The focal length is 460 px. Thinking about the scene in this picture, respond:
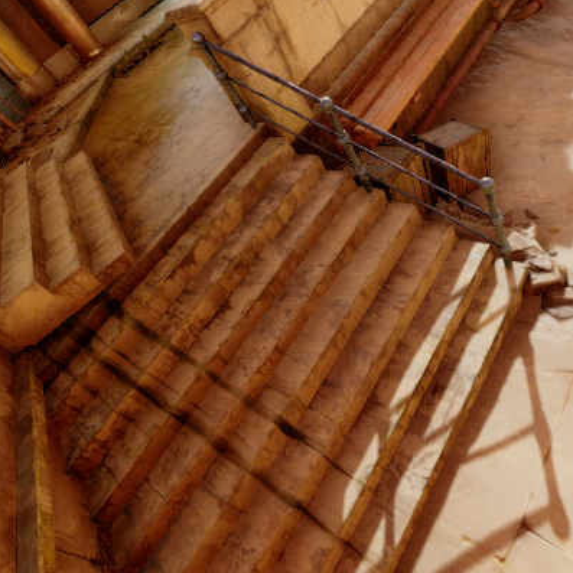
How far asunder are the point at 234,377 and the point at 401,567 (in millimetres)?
1651

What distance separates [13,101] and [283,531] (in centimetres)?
898

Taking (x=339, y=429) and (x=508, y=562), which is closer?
(x=508, y=562)

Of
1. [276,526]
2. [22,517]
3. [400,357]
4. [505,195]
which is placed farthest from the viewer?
[505,195]

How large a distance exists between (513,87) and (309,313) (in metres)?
4.67

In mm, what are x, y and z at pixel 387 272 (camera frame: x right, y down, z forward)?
(870, -143, 3866)

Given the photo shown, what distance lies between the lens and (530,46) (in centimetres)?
640

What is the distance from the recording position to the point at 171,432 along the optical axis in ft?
11.4

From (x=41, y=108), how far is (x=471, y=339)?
8614 millimetres

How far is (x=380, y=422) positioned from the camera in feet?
11.1

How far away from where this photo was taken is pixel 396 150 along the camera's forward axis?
460 centimetres

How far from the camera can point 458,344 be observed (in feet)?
11.8

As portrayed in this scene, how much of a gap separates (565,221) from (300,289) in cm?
265

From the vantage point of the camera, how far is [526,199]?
176 inches

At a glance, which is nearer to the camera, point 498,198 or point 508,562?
point 508,562

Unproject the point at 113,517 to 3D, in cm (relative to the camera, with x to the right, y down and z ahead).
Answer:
(-113, 150, 335)

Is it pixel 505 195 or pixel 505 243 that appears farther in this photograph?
pixel 505 195

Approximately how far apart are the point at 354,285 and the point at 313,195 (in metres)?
0.97

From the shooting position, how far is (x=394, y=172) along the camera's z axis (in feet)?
14.1

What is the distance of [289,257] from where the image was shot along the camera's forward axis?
3.85 metres

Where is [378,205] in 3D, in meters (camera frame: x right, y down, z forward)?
(0.84, -0.74, 4.04)

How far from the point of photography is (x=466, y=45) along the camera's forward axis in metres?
6.31

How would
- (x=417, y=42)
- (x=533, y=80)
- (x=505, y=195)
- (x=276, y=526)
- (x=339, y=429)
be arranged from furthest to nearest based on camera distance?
(x=533, y=80) → (x=417, y=42) → (x=505, y=195) → (x=339, y=429) → (x=276, y=526)
